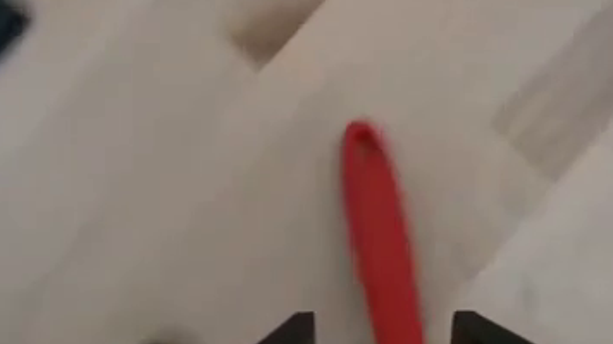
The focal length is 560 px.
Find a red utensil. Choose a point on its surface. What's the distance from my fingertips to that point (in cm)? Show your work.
Where the fingertips would meet: pixel (381, 334), depth ≈ 10.9 cm
Red utensil: pixel (377, 236), depth ≈ 15.9 cm
Ahead = object depth − fingertip depth = 15.9 − 10.9 = 5.0 cm
Right of the fingertips ≈ 0.4 cm
Down from the fingertips ≈ -1.9 cm
Total distance = √(ahead² + right² + down²) = √(5.0² + 0.4² + (-1.9)²) = 5.4 cm
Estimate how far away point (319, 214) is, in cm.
17.3
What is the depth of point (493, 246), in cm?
16.8
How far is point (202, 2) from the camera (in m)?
0.183
